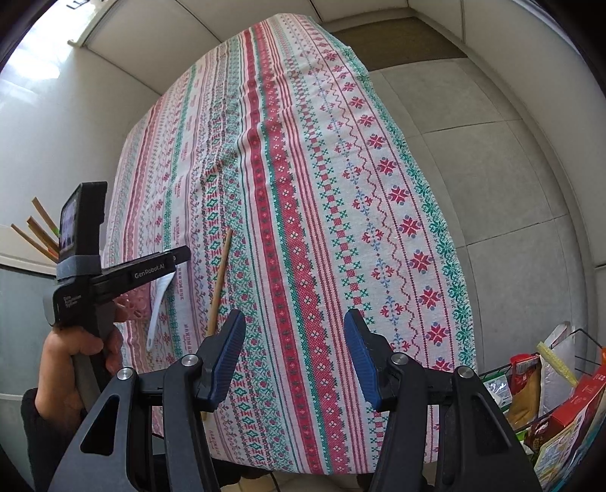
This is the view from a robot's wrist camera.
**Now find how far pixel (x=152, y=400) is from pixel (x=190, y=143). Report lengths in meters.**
About 0.367 meters

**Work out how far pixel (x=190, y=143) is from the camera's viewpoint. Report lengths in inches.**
About 12.5 inches

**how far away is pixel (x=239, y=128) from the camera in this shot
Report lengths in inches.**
About 10.7 inches

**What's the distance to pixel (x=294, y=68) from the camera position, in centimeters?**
About 24.6 centimeters

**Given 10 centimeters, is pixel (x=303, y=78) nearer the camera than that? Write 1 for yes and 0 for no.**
0

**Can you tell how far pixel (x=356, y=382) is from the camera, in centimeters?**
About 16.7 centimeters

